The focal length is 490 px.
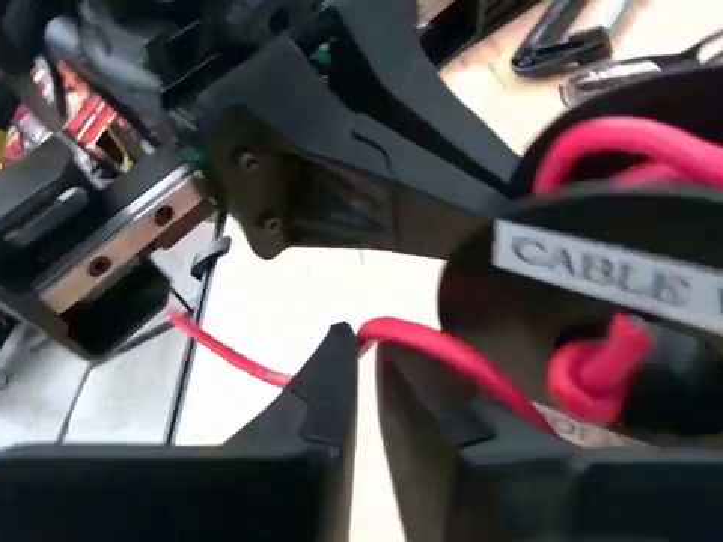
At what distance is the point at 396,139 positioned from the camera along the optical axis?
0.111 meters

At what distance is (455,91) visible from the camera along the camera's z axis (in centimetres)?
47.2

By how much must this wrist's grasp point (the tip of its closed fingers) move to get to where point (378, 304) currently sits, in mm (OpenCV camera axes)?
(11, 6, 238)

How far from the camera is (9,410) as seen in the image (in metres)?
2.580

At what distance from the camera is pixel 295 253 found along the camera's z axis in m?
0.453

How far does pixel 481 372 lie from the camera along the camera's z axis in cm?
8.1

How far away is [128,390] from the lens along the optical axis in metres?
2.009

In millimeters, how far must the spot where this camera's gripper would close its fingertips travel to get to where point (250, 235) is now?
46

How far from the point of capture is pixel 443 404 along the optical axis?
0.071m

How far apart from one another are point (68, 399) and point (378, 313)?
2.486 m

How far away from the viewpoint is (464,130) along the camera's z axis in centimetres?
11.4

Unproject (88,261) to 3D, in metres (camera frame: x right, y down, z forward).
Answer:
(-0.065, -0.002, 0.111)

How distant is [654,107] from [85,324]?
135mm

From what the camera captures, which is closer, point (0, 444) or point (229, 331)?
point (229, 331)

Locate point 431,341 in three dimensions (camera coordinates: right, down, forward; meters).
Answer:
(0.012, 0.012, 0.087)

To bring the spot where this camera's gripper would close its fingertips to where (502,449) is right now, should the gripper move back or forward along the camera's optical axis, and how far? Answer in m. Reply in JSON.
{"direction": "back", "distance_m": 0.050}

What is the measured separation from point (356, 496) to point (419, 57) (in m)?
0.226

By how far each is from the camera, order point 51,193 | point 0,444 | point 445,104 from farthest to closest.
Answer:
1. point 0,444
2. point 445,104
3. point 51,193

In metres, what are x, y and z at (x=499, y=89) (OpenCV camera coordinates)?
(0.118, -0.158, 0.432)

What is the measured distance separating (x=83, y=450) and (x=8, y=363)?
368.3 centimetres

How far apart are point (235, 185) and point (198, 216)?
23mm

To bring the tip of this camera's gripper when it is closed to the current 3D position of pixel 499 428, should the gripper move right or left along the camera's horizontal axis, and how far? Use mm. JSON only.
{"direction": "right", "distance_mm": 17}

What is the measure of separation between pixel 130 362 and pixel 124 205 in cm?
231.4

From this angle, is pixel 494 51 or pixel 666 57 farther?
pixel 494 51

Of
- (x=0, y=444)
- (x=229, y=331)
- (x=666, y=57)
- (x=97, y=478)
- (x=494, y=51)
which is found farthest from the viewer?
(x=0, y=444)

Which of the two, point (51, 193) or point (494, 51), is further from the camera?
point (494, 51)

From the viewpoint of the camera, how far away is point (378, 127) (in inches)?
4.41
